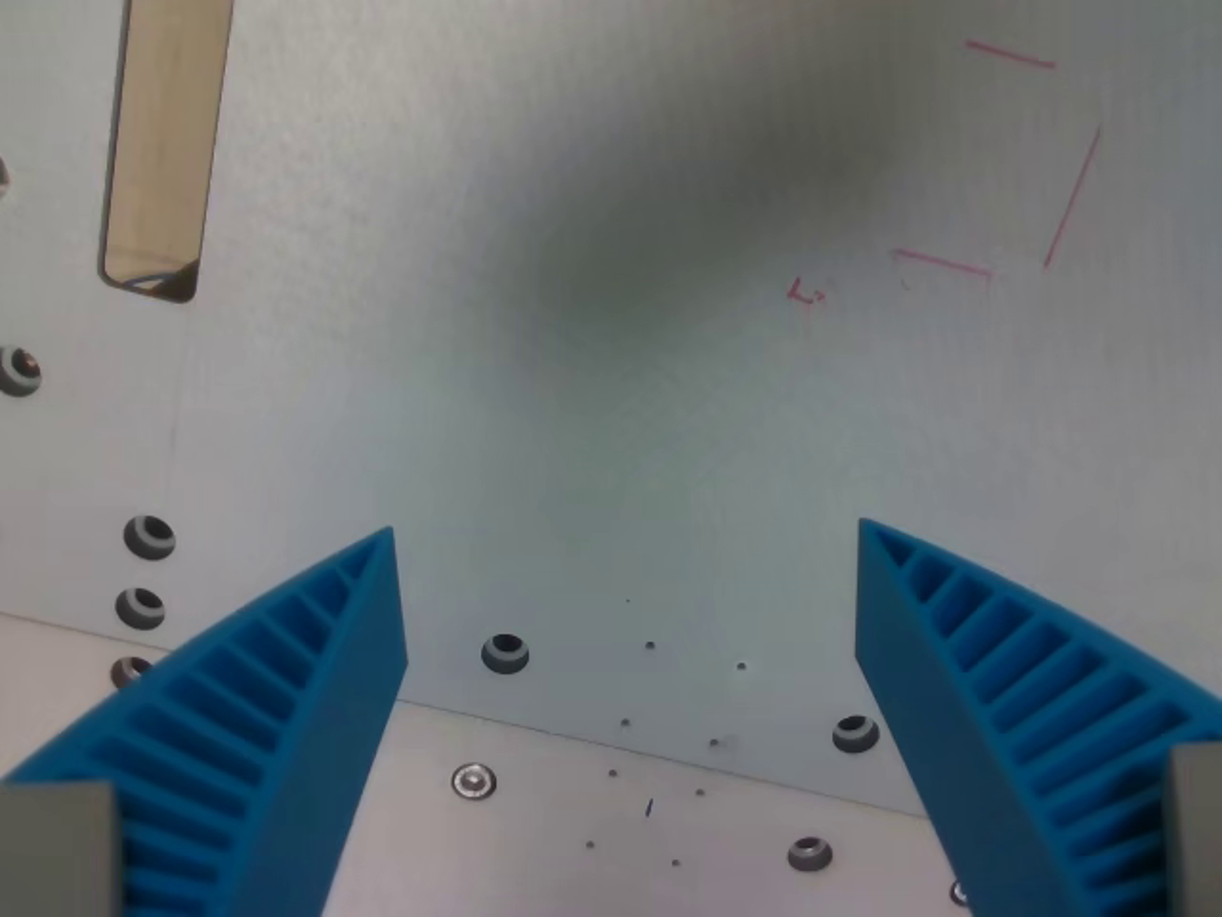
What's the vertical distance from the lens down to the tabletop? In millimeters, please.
380
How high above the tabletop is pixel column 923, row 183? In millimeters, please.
0
